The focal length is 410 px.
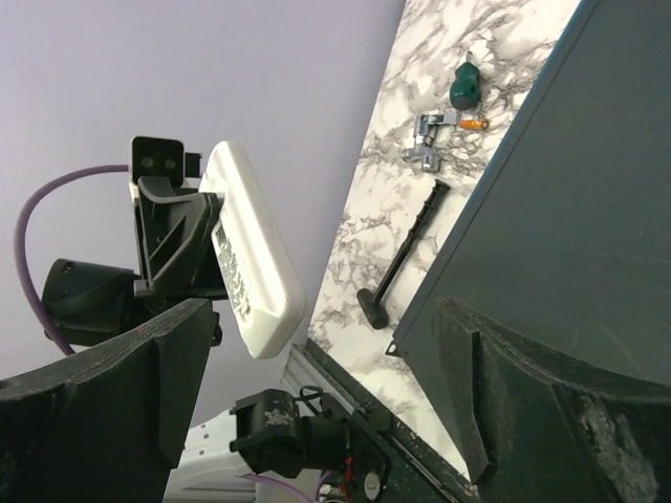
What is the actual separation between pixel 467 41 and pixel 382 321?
1.279ft

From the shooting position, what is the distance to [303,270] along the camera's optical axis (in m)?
0.79

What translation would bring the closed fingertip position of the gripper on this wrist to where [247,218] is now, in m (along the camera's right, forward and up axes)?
(-0.040, 0.061, 0.038)

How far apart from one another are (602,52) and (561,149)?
74 millimetres

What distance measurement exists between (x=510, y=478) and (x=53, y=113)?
2.493ft

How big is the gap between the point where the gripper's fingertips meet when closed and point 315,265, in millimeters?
652

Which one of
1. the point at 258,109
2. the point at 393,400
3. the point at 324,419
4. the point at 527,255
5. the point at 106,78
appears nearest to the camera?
the point at 527,255

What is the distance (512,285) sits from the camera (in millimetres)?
319

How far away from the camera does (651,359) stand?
22.0 centimetres

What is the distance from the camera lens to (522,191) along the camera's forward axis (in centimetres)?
33.4

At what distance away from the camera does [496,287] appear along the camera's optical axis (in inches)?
13.08

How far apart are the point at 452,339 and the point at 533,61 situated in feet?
1.34

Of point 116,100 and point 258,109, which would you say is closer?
point 116,100

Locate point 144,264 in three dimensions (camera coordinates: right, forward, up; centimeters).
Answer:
(-13.4, 28.3, -0.8)

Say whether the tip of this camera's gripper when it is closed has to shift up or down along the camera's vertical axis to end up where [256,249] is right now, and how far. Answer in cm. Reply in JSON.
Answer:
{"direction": "up", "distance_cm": 2.1}

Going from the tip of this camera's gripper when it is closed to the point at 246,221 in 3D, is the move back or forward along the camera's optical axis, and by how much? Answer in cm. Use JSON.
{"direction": "forward", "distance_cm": 6.1}

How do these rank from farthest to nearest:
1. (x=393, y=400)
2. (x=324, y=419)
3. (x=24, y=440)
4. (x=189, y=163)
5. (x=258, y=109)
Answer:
(x=258, y=109) → (x=324, y=419) → (x=393, y=400) → (x=189, y=163) → (x=24, y=440)

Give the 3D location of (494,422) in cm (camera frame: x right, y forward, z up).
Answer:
(3.6, 9.4, -3.9)

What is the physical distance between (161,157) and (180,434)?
27.7 centimetres

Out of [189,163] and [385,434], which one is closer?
[189,163]

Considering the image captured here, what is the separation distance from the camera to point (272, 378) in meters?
0.80

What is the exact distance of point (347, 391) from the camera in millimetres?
593

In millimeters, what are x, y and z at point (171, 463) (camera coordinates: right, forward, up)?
(-46, 113, -58)

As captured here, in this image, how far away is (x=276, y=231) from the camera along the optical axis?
20.9 cm

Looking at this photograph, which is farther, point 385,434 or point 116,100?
point 116,100

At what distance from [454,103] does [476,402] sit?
451 millimetres

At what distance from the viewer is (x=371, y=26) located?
2.641ft
